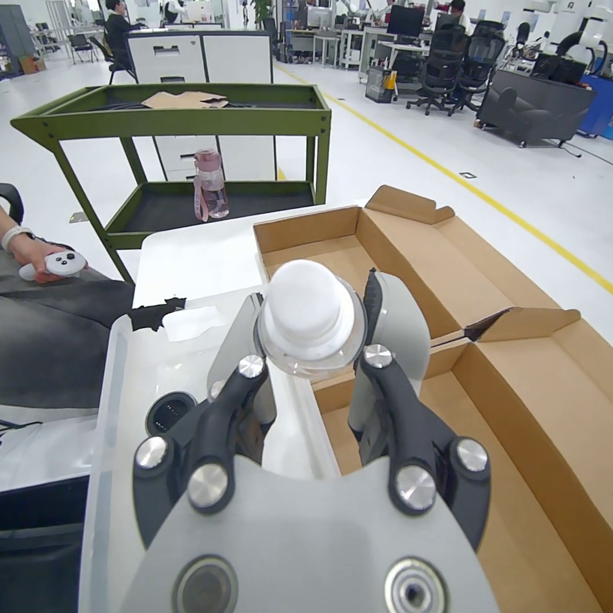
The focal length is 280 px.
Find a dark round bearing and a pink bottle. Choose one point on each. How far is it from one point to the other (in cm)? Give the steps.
Dark round bearing: pixel (170, 410), depth ~ 29.4 cm
Pink bottle: pixel (211, 192), depth ~ 91.2 cm
Gap across the image ~ 51.0 cm
Depth gap = 91.2 - 29.4 = 61.8 cm
Straight-line distance = sqrt(gap across the image**2 + depth gap**2) = sqrt(51.0**2 + 61.8**2) = 80.1 cm
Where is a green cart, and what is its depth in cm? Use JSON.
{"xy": [194, 122], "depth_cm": 59.2}
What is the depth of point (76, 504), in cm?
50.7
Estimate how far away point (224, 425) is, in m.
0.071
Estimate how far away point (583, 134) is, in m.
3.527
